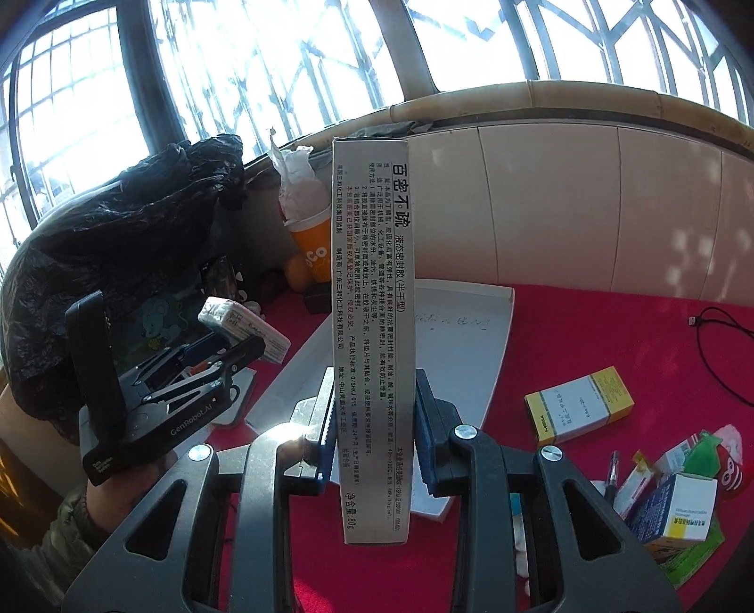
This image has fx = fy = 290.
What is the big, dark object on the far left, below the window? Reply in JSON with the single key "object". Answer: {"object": "black plastic bag"}
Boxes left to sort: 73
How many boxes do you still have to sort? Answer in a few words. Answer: 73 boxes
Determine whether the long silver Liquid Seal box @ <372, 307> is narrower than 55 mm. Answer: yes
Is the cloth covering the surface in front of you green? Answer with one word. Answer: No
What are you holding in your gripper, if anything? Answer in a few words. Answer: A long, narrow box with Chinese text
